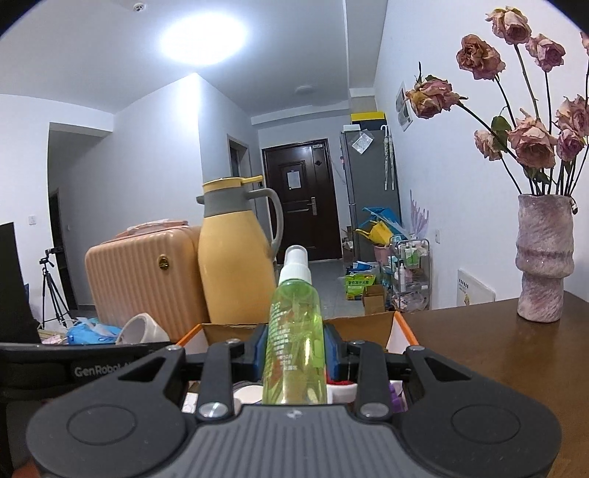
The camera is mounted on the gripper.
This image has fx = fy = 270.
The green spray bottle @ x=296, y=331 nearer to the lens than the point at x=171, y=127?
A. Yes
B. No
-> A
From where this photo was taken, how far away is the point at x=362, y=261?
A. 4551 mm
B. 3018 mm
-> B
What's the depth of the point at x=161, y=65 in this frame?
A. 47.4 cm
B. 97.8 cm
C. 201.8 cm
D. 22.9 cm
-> C
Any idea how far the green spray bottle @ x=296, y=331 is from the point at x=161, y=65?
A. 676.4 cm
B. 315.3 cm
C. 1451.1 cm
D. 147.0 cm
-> B
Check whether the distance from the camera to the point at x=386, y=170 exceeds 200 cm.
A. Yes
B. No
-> A
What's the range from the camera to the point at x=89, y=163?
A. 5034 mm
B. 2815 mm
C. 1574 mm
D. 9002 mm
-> B
